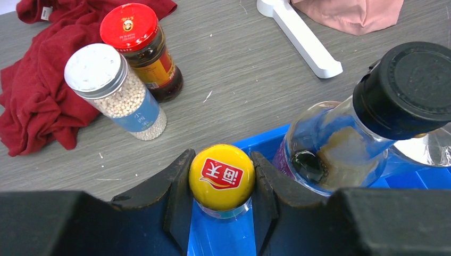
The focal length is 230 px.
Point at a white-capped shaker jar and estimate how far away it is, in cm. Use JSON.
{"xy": [100, 77], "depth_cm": 21.6}
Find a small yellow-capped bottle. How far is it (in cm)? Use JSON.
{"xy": [221, 170], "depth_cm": 11.0}
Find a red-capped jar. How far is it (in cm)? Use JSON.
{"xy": [132, 32], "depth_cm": 24.9}
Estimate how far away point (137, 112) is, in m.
0.272
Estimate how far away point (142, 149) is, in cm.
34.6
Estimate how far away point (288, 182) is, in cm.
9.2
